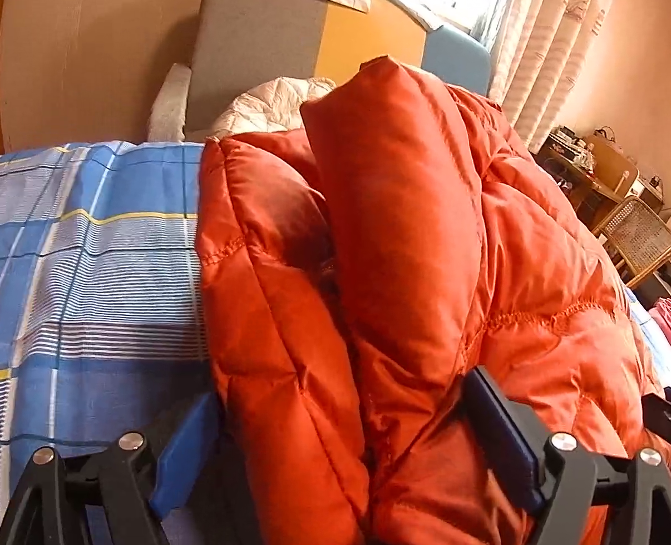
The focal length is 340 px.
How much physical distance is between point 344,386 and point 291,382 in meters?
0.02

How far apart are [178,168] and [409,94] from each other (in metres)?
0.30

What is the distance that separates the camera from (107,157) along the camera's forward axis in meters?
0.31

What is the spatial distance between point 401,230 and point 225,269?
5.8 cm

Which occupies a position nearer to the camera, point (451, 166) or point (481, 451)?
point (481, 451)

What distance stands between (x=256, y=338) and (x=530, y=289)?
0.344ft

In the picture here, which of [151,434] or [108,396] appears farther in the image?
[108,396]

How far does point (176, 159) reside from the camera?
0.34 meters

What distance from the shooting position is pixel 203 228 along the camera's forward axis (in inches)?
4.63

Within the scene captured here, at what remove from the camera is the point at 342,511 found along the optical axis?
3.02 inches

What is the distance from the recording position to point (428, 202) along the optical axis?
103 millimetres

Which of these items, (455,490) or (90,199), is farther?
(90,199)

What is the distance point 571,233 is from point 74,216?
368mm

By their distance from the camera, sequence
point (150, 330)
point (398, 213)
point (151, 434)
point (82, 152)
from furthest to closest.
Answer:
point (82, 152), point (150, 330), point (398, 213), point (151, 434)

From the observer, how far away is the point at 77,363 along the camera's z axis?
148 millimetres

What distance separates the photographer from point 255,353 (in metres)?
0.10

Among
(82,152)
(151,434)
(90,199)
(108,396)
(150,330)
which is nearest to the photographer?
(151,434)

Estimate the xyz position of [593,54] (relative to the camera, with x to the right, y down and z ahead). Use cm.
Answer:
(157.1, -136.8, 131.3)

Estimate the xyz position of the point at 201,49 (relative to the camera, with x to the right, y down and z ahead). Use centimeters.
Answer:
(-38.1, -63.3, 76.1)

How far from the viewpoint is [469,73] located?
111.4 cm

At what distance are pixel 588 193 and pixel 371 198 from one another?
190.6 cm

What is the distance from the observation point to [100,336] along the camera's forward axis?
167mm

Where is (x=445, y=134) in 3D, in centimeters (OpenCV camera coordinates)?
(4.1, -5.2, 11.7)
